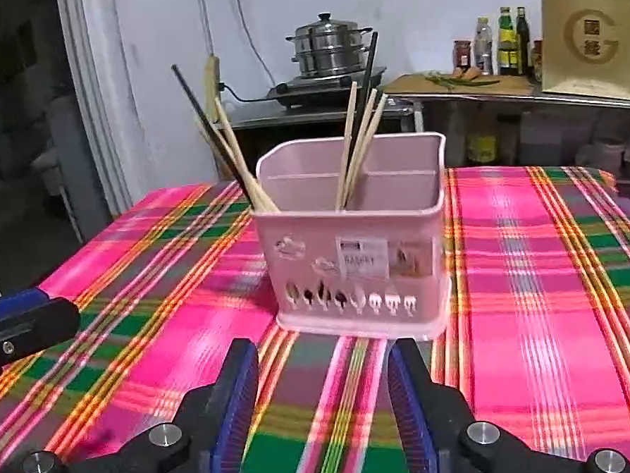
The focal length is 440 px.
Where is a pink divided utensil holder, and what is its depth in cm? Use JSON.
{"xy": [363, 271], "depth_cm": 32.2}
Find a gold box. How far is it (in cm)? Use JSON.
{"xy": [590, 29], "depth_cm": 88.6}
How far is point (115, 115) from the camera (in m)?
1.19
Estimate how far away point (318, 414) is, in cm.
28.1
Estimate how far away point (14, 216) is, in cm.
254.7
